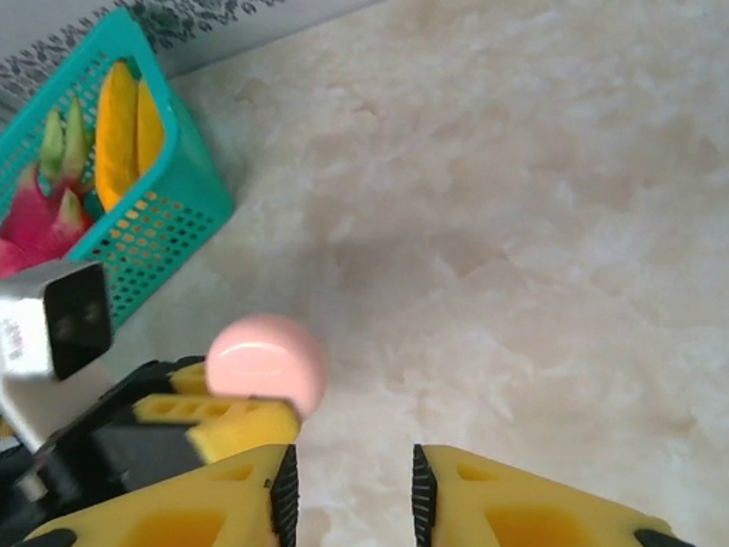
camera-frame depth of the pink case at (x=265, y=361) 21.1 cm
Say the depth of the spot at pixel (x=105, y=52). 53.5 cm
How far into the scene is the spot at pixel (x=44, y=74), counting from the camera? 66.1 cm
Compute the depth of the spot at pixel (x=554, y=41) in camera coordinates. 37.3 cm
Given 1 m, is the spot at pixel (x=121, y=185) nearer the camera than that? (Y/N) Y
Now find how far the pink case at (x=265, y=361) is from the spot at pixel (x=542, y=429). 16.1 cm
